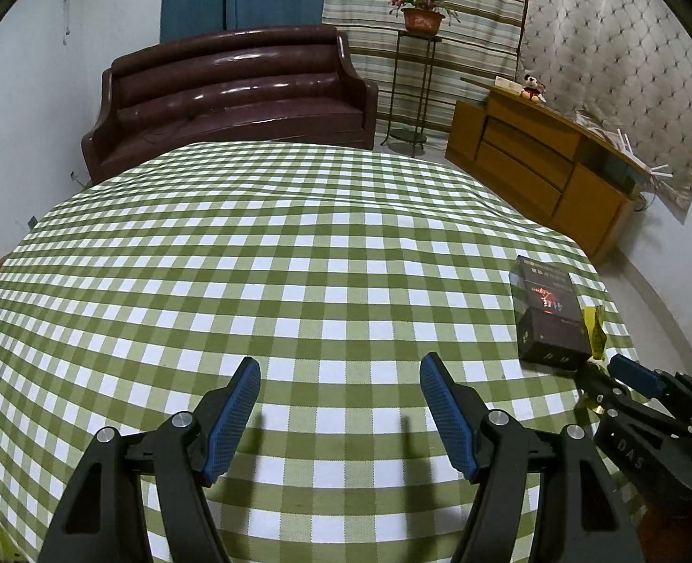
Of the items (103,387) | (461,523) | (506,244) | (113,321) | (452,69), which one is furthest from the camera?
(452,69)

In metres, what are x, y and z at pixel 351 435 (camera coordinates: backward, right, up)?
(-0.130, 0.003, -0.077)

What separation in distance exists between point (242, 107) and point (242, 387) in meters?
1.943

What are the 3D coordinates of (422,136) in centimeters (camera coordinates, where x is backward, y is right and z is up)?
(-194.6, 58.4, 109.4)

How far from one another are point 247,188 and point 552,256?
1.106 ft

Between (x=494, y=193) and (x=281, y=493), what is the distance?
193.4 cm

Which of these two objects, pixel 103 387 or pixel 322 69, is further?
pixel 322 69

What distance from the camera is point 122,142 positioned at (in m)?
1.263

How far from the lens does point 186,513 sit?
3.9 cm

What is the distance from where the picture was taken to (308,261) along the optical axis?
21.6 centimetres

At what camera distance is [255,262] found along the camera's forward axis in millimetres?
212

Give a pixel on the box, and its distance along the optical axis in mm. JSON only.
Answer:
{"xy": [548, 316], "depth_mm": 161}

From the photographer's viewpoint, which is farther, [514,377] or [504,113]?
[504,113]

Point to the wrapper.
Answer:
(594, 332)

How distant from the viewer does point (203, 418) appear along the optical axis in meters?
0.074

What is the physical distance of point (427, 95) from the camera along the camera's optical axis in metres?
1.764

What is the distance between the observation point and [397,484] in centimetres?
11.2

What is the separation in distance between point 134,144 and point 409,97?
186.9 cm

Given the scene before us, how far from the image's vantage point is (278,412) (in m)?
0.136
